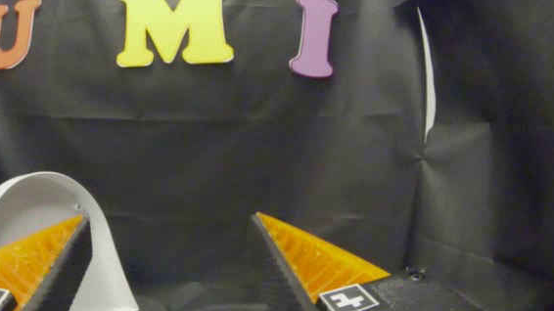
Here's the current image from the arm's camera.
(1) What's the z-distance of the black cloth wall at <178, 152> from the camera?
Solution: ~975 millimeters
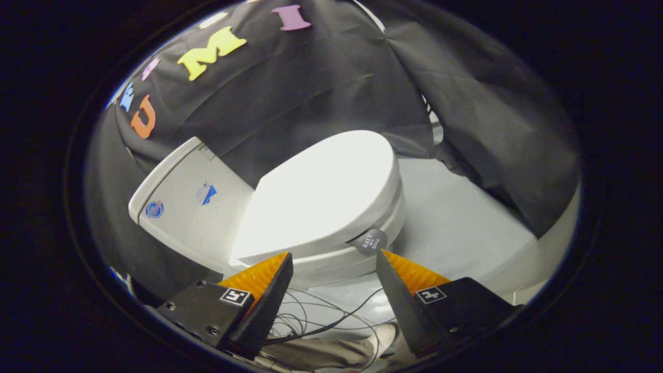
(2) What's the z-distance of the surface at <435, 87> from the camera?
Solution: ~451 millimeters
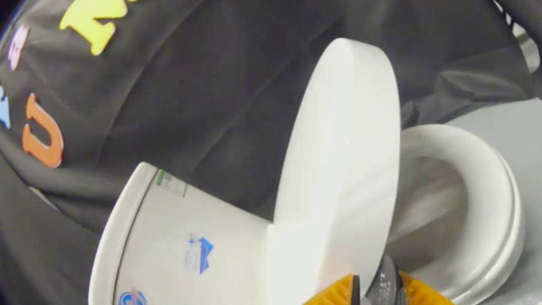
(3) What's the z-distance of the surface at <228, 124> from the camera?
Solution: ~977 millimeters
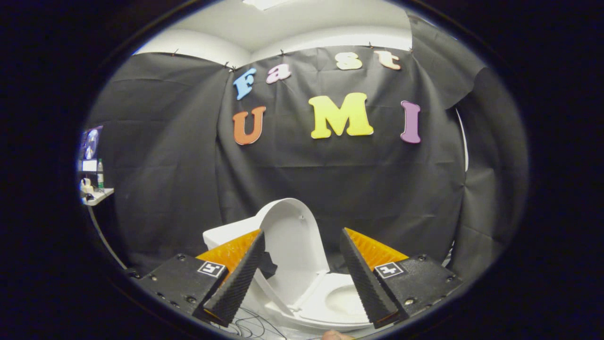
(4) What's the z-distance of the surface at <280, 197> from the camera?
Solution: ~1043 millimeters
